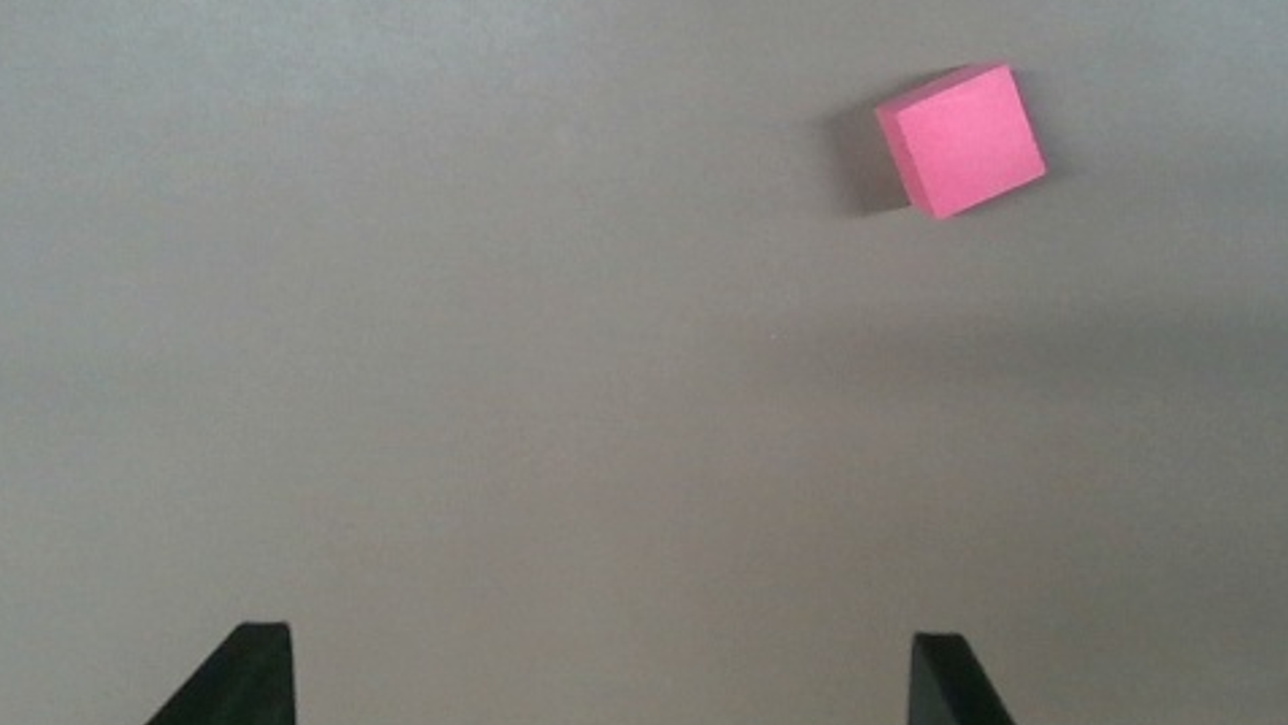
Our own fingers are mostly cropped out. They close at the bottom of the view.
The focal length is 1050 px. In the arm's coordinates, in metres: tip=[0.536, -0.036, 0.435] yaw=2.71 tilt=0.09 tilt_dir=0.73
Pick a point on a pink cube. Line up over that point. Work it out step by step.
Pink cube: at (959, 133)
Spot straight below the gripper: (679, 270)
Gap right in the image ≈ 0.142 m
Gap up in the image ≈ 0.076 m
Image right, in the arm's axes = (cos(yaw), sin(yaw)) = (cos(2.71), sin(2.71)) = (-0.908, 0.418)
Image up, in the arm's axes = (-sin(yaw), cos(yaw)) = (-0.418, -0.908)
Move = gap right × image right + gap up × image up = 0.142 × (-0.908, 0.418) + 0.076 × (-0.418, -0.908) = (-0.161, -0.010) m
New position = tip + move = (0.536, -0.036) + (-0.161, -0.010) = (0.375, -0.046) m
Length of the move = √((-0.161)² + (-0.010)²) = 0.161 m
Lined up to begin with (within 0.02 m)? 0.161 ≥ 0.02, so no
